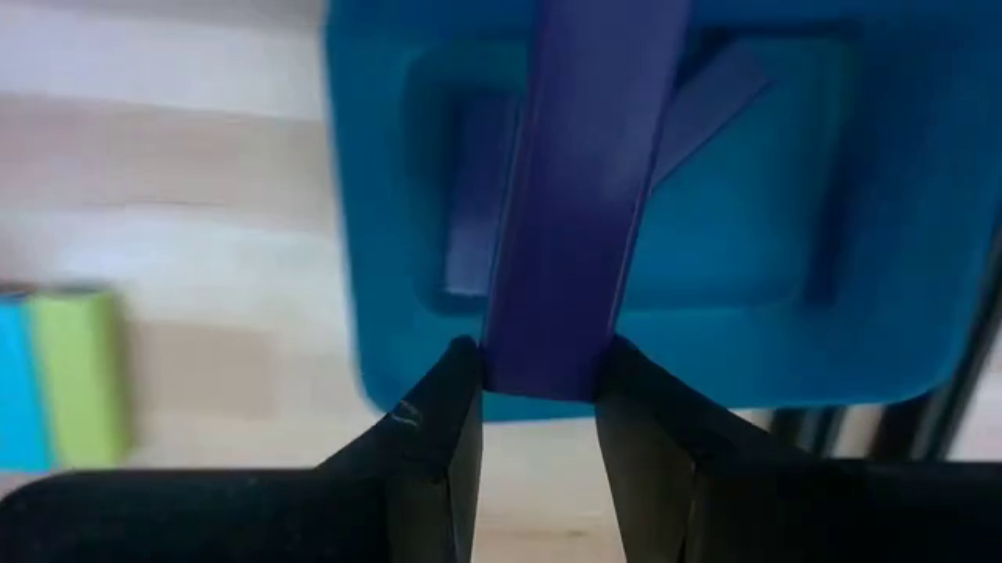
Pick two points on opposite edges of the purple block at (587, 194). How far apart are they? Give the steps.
Actual size: about 2.3 cm
Endpoints: (512, 182), (643, 204)
Apparent size = sqrt((643 - 512)^2 + (204 - 182)^2) = 133 px
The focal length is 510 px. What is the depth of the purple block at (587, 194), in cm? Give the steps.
Distance = focal length * actual size / apparent size = 510 * 2.3 / 133 = 8.8 cm
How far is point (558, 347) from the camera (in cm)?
9.6
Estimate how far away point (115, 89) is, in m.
0.18
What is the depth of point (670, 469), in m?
0.07
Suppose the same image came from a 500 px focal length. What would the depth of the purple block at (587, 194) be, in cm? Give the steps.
Distance = focal length * actual size / apparent size = 500 * 2.3 / 133 = 8.6 cm
